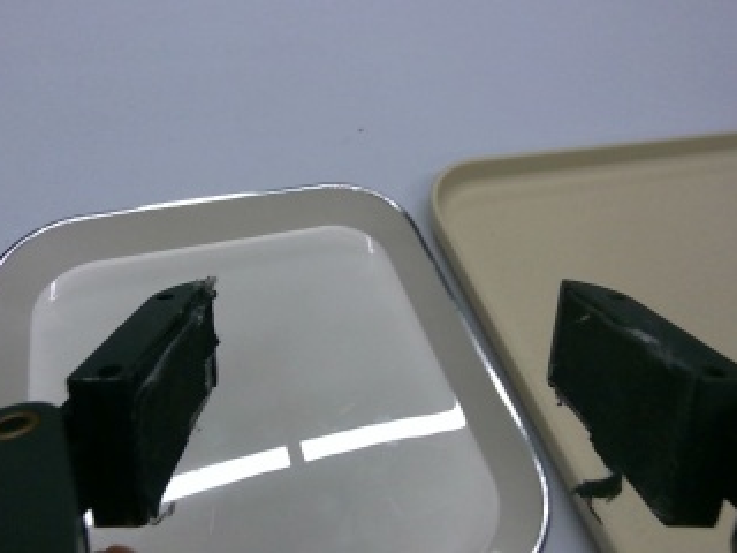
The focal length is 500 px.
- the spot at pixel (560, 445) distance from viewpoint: 170mm
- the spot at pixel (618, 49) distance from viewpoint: 378mm
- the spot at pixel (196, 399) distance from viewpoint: 88mm
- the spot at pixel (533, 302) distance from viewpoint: 211mm
